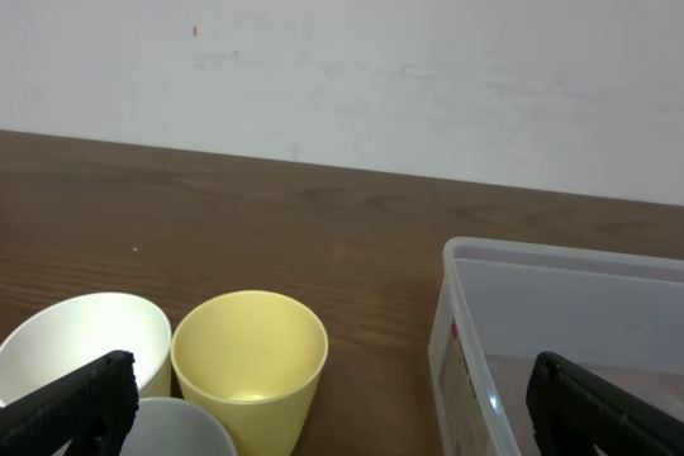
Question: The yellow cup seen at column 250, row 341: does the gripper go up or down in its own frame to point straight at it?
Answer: Move down.

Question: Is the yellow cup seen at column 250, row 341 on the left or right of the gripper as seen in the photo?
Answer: From what I can see, left.

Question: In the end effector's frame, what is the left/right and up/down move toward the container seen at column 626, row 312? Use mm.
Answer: Move 227 mm right and 119 mm down.

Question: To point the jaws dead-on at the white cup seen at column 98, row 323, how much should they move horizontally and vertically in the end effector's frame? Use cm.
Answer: The gripper should go 12.9 cm left and 7.5 cm down.

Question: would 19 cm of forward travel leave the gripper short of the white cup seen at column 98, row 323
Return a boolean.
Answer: False

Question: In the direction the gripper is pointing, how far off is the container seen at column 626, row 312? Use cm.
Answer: 18.2 cm or so.

